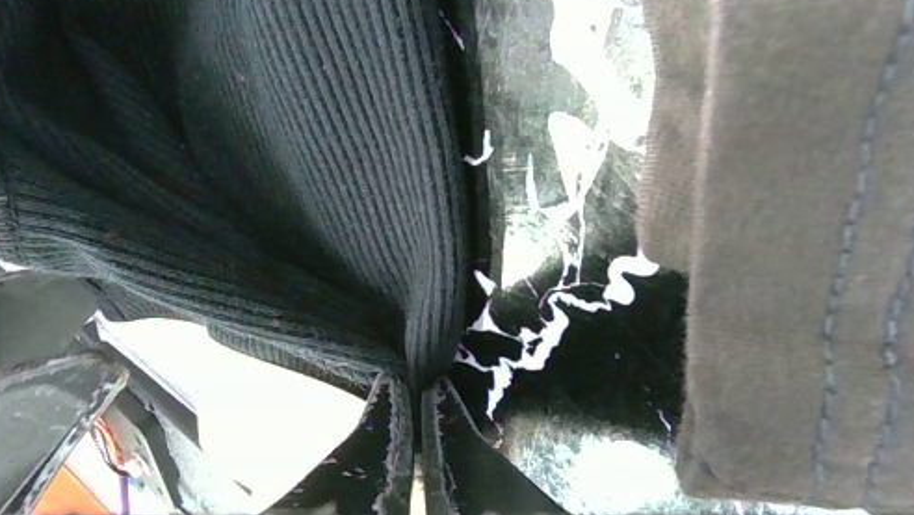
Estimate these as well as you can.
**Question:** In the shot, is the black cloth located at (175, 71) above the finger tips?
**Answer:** yes

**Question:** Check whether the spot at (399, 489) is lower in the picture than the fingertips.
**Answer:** yes

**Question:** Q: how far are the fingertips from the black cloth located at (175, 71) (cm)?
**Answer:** 8.0

